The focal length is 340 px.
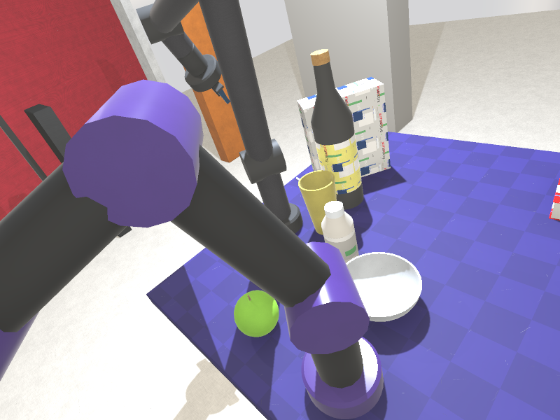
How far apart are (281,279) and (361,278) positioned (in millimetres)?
290

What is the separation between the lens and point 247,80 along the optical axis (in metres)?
0.479

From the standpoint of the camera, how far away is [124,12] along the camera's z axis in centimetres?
223.8

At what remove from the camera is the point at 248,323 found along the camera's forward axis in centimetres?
47.9

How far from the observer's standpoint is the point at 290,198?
79.0cm

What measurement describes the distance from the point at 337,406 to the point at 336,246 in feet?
0.785

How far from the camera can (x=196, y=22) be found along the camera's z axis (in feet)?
7.028

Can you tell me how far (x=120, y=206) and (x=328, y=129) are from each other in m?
0.456

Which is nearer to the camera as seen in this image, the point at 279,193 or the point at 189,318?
the point at 189,318

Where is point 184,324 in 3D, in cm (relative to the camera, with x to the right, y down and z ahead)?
(-15.9, 19.1, 57.0)

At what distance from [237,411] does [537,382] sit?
957 millimetres

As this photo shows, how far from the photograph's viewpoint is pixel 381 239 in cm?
60.9

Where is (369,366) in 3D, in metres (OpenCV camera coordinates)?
(0.105, 0.183, 0.401)

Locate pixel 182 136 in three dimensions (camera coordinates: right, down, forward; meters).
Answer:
(-0.058, -0.043, 0.201)

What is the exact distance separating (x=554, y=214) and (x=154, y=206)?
611mm

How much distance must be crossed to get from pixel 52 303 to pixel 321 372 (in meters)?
1.905

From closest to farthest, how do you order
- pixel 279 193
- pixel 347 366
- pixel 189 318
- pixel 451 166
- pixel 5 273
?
pixel 5 273, pixel 347 366, pixel 189 318, pixel 279 193, pixel 451 166

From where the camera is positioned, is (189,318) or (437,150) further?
(437,150)

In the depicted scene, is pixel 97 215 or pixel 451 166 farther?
pixel 451 166

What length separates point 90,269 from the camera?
6.397 feet

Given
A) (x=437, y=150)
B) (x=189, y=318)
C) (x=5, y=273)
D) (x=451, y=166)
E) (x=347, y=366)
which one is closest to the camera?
(x=5, y=273)

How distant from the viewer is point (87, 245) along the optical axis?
0.706ft

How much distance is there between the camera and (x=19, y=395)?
1.373 metres
